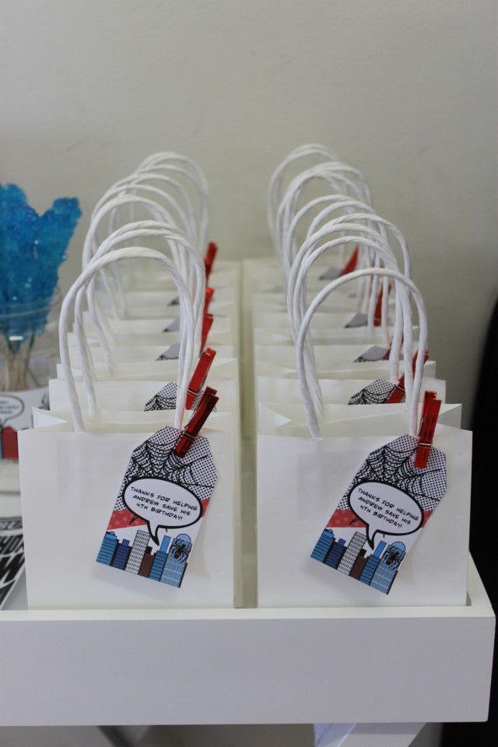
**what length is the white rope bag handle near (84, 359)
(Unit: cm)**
About 11.3 centimeters.

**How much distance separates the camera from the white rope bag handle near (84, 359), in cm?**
About 74.6 centimeters.

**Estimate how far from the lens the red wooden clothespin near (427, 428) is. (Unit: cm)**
About 72.4 centimeters.

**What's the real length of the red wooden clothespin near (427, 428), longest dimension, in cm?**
About 4.5 centimeters.

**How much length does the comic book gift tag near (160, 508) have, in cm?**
About 8.8 centimeters.

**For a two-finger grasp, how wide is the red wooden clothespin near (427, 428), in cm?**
About 0.9 centimeters.

